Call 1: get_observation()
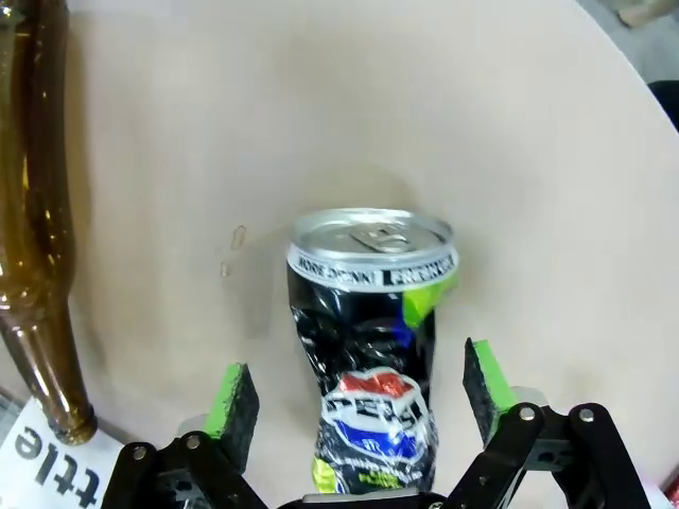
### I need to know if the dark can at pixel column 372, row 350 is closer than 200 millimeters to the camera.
Yes.

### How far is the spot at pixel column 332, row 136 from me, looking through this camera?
About 139 millimeters.

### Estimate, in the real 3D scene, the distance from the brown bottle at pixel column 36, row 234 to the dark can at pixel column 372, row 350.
About 125 millimeters.

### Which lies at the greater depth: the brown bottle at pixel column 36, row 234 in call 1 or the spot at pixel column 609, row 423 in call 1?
The brown bottle at pixel column 36, row 234 in call 1.

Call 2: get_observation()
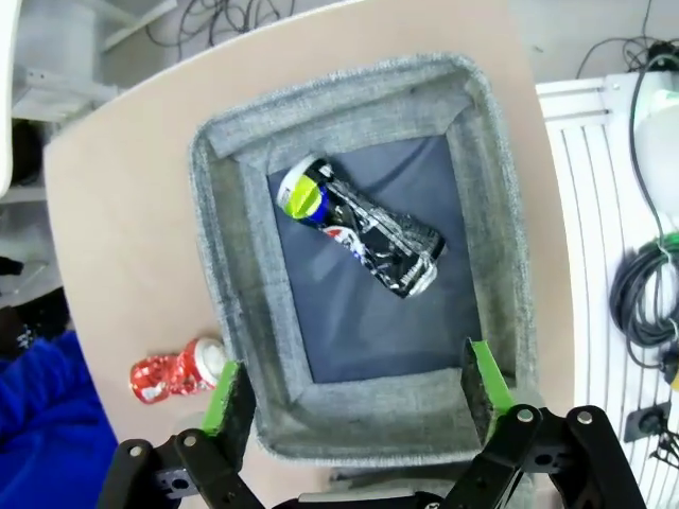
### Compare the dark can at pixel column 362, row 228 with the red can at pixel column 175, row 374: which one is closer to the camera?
The dark can.

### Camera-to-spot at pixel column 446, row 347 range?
About 320 millimeters.

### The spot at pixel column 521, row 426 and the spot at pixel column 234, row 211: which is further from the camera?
The spot at pixel column 234, row 211.

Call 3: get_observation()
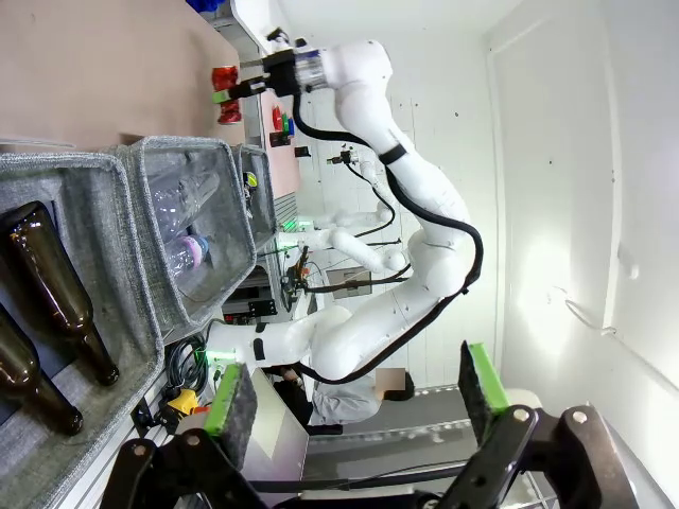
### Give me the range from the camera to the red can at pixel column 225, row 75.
About 703 millimeters.

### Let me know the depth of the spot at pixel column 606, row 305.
About 2006 millimeters.

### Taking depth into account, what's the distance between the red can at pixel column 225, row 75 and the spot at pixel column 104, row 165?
About 495 millimeters.

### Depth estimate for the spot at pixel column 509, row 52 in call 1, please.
About 132 millimeters.

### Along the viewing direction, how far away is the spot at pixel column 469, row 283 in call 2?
About 308 millimeters.

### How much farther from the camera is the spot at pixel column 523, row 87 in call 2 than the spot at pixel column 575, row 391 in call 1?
78 millimeters.

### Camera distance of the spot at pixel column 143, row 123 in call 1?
About 130 millimeters.

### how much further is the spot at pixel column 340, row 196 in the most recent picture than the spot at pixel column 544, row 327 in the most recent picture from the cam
About 624 millimeters.

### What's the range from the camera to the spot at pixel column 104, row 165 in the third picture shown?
About 303 millimeters.

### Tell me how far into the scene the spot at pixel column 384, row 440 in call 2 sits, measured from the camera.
About 295 millimeters.

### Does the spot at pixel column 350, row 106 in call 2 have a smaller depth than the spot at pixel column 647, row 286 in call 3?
Yes.

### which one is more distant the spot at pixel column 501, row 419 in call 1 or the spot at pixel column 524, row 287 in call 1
The spot at pixel column 524, row 287 in call 1.

